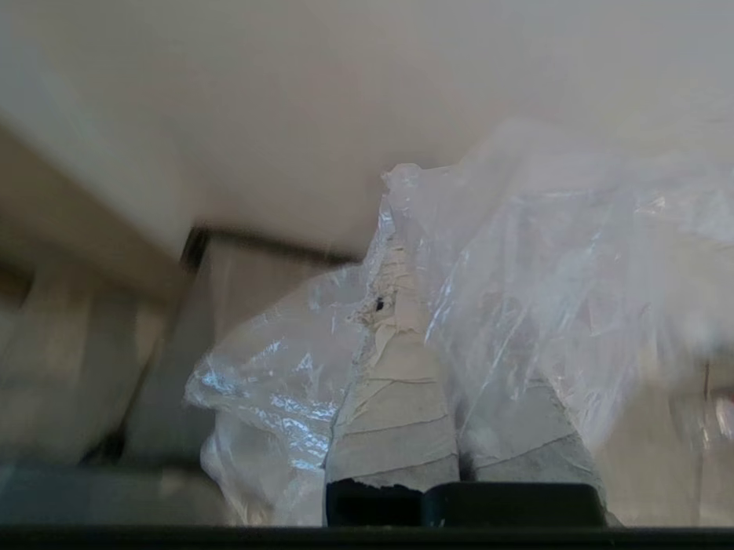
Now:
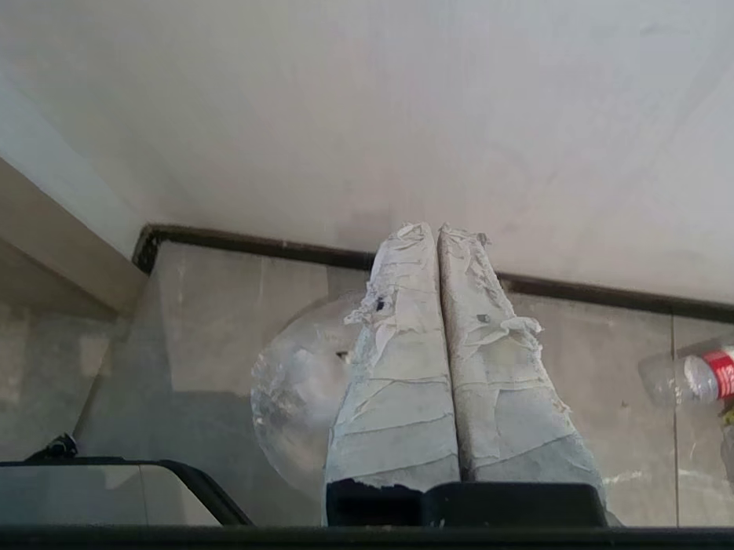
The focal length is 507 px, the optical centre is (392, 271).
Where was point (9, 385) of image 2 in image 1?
[67, 369]
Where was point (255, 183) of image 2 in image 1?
[304, 201]
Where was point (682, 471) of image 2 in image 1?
[704, 512]
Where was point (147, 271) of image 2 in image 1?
[193, 270]
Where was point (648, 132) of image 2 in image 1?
[704, 201]
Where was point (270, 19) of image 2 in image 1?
[333, 74]
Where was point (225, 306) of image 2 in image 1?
[267, 308]
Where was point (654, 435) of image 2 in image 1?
[678, 472]
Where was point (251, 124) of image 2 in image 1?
[305, 155]
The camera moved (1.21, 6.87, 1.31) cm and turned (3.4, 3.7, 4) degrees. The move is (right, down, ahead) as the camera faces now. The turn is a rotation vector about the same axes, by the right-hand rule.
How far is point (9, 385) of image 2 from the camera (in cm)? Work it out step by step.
Match in image 1: (67, 369)
Lens distortion: too large to triangulate
Depth ≈ 74.3 cm
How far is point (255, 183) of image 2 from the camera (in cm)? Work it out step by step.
Match in image 1: (304, 201)
Lens distortion: small
Corrected for the turn = (304, 201) rotated by (-3.4, -3.7, -4) degrees = (267, 238)
Disparity in y = 238 − 183 = 55 px
Pixels from centre = 238 − 271 = -33 px
Depth = (focal length × move down − pixels from centre × move ahead) / disparity = (507 × 6.87 − (-33) × 1.31) / 55 = (3483.09 − (-43.23)) / 55 = 3526.32 / 55 = 64.1 cm
